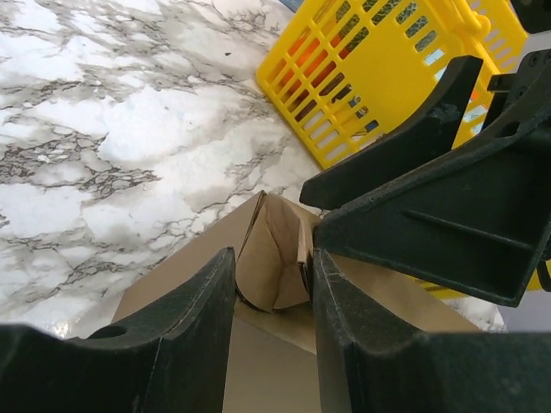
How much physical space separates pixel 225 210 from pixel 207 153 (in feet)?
0.208

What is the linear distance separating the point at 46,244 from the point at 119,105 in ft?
0.481

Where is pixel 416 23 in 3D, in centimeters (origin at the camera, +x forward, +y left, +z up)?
(34.7, -12.7, 16.5)

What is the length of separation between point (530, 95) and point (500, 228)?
1.96 inches

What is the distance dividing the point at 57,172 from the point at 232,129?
191mm

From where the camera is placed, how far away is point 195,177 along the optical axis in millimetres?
385

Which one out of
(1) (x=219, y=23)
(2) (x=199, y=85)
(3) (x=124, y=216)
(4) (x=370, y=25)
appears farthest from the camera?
(1) (x=219, y=23)

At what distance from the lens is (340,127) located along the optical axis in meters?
0.452

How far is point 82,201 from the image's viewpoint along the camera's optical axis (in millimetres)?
310

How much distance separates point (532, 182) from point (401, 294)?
83mm

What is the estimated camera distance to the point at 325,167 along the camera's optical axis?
0.498 metres

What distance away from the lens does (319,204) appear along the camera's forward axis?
0.717 feet

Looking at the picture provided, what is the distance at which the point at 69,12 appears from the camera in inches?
14.59

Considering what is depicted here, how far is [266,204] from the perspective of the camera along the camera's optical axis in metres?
0.173

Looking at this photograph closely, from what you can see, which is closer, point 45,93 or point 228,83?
point 45,93

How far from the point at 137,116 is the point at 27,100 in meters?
0.088

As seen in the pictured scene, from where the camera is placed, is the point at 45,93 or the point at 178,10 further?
the point at 178,10

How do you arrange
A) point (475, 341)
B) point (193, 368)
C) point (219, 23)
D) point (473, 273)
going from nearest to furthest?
1. point (475, 341)
2. point (193, 368)
3. point (473, 273)
4. point (219, 23)

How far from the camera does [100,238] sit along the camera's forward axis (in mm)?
307

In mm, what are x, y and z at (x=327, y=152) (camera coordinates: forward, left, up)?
(484, -65, 67)

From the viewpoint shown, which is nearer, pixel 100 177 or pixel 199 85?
pixel 100 177

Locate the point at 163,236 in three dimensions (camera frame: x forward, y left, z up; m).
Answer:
(0.340, 0.096, -0.026)

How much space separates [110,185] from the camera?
12.93 inches
